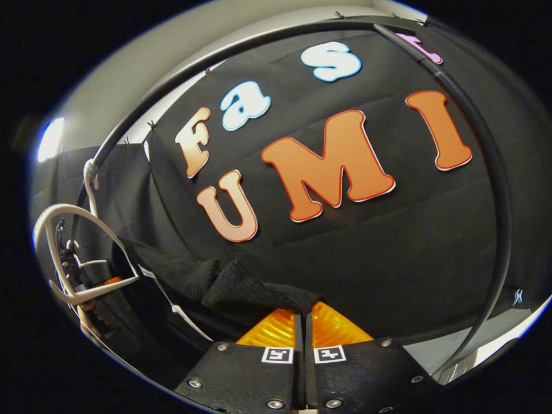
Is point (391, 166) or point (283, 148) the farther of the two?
point (283, 148)

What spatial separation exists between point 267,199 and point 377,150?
434 mm

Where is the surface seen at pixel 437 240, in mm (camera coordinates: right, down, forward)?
(541, 126, 432)

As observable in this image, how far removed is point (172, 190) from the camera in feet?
3.232

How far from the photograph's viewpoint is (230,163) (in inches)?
29.27

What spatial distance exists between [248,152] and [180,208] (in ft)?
1.899

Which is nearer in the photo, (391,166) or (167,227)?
(391,166)

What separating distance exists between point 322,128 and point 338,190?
0.808 ft

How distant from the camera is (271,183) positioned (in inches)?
26.43

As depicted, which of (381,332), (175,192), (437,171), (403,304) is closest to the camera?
(437,171)

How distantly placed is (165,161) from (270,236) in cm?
86.2

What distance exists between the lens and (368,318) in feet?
2.035

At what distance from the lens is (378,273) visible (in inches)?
21.90

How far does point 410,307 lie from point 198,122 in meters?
1.440

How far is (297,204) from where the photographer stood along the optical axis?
0.636 meters

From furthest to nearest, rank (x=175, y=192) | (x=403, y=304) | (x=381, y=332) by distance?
(x=175, y=192)
(x=381, y=332)
(x=403, y=304)

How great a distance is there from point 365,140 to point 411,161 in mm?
170

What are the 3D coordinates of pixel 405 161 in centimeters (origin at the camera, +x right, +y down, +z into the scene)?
(39.5, -16.8, 45.1)

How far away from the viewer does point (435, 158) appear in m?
0.397

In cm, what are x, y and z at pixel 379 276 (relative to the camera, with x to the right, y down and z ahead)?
(37.7, 29.7, 55.7)

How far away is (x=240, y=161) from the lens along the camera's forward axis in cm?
72.0

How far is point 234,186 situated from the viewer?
0.748 m

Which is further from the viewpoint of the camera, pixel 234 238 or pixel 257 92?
pixel 234 238
